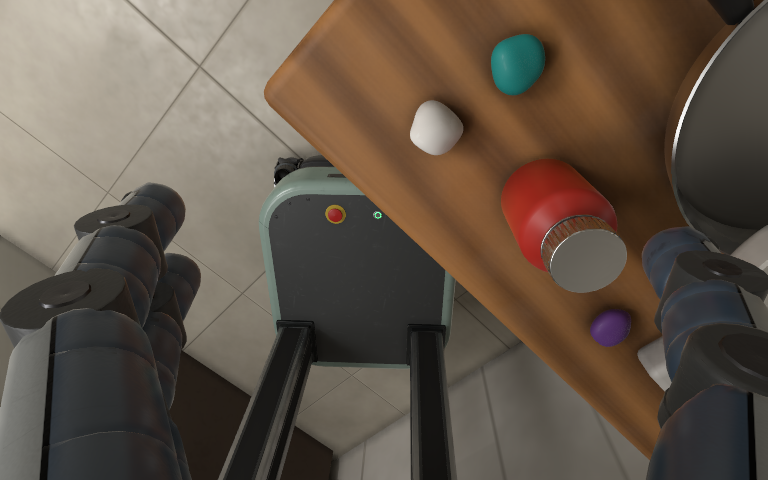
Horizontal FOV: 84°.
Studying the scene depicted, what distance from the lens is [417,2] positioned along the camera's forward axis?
0.893ft

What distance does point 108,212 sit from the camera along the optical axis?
102 millimetres

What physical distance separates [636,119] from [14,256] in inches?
67.97

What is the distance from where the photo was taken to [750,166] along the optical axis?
1.000 feet

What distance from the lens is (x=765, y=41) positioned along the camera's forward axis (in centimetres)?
26.8

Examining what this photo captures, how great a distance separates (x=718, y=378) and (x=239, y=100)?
1.22 meters

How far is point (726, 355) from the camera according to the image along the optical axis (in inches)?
2.84

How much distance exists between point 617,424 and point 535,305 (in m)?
0.18

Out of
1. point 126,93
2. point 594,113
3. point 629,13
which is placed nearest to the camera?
point 629,13

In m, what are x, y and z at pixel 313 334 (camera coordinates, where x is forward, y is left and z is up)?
(1.159, 0.190, -0.254)

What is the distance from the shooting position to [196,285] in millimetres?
131

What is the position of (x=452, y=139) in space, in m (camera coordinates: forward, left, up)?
(0.292, -0.046, 0.068)

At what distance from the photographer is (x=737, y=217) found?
0.32m

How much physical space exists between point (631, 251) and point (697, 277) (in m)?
0.28

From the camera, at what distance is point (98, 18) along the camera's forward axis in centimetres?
106.6

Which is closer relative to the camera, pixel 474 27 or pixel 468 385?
pixel 474 27

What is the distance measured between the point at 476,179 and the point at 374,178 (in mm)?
77

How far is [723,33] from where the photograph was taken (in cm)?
25.5

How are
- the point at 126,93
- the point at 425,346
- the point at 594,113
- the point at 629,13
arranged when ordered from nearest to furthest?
1. the point at 629,13
2. the point at 594,113
3. the point at 425,346
4. the point at 126,93

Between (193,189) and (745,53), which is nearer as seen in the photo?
(745,53)

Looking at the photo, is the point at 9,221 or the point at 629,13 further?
the point at 9,221

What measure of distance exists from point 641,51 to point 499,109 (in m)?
0.09

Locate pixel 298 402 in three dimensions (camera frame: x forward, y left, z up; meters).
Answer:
(1.037, 0.206, -0.391)
